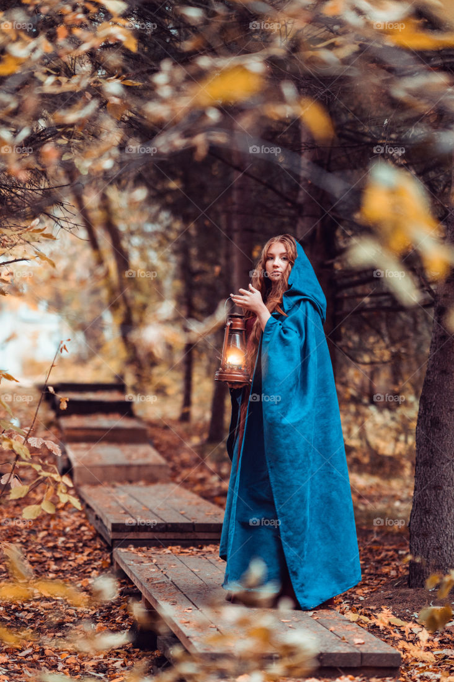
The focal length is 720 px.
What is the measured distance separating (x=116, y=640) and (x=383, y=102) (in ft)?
14.8

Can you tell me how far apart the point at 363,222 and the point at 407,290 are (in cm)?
559

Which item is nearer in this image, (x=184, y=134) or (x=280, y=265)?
(x=280, y=265)

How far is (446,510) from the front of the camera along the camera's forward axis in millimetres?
5112

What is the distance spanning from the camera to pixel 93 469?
747 cm

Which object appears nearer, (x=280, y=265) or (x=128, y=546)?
(x=280, y=265)

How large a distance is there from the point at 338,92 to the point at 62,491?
3.49 m

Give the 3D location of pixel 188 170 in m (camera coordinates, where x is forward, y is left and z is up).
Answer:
(9.49, 0.50, 2.21)

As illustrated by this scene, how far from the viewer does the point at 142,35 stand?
16.7 feet

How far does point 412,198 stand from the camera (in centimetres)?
151

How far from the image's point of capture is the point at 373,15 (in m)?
2.87

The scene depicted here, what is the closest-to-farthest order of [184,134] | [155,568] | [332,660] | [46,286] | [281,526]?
[332,660], [281,526], [155,568], [184,134], [46,286]

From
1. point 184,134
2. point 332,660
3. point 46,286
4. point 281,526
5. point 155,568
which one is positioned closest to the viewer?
point 332,660

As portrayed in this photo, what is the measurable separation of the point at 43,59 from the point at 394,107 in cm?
276

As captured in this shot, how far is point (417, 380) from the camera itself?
27.3 ft

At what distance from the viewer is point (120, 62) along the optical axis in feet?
16.0

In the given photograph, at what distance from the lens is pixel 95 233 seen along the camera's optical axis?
12.2 m

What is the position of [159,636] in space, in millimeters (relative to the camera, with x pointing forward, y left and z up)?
(4163, 396, -1720)

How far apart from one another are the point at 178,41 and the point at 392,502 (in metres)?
5.79

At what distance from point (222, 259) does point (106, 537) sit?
17.8ft

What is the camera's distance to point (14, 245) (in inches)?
166

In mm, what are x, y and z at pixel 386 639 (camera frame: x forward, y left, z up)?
(4381, -976, -1823)
